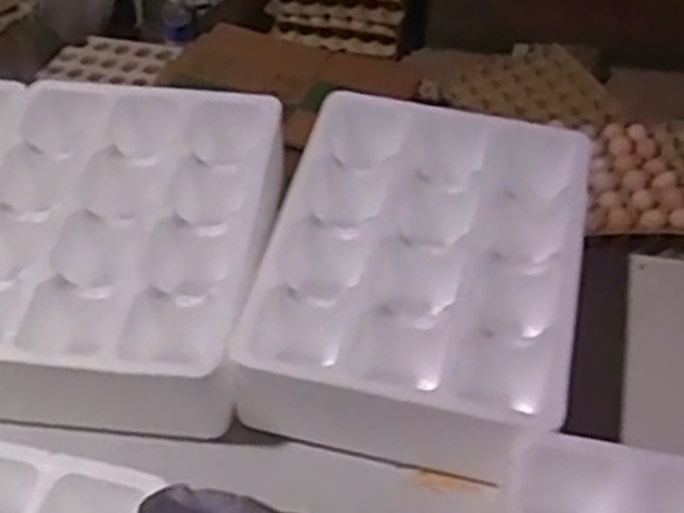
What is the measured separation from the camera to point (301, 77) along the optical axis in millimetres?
1782

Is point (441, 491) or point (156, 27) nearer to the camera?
point (441, 491)

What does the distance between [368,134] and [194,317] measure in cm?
19.7

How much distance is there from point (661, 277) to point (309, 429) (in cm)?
27.4

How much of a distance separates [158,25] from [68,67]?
0.235m

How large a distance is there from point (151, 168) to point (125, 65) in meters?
1.414

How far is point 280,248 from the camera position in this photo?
55.1 cm

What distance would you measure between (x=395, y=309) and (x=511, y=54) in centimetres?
169.8

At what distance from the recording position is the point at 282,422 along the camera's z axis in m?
0.536

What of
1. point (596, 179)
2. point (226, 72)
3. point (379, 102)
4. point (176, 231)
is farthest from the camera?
point (226, 72)

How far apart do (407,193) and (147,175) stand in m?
0.176

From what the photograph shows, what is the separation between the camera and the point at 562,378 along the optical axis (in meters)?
0.487

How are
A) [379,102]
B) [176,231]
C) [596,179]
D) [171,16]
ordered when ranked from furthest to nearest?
[171,16] > [596,179] > [379,102] > [176,231]

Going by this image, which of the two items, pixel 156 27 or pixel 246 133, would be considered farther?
pixel 156 27

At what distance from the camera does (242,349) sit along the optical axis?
1.629 ft

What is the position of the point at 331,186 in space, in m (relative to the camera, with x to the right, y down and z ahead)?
(-0.007, -0.047, 0.610)

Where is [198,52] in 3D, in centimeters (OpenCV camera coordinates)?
(-29.4, -41.9, 184.4)

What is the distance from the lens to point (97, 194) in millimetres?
609

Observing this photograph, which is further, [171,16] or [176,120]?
[171,16]

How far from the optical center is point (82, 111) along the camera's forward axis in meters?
0.651

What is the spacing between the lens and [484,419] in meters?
0.480

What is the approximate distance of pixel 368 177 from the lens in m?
0.615

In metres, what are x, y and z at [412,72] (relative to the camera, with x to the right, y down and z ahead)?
(0.153, -0.402, 1.964)
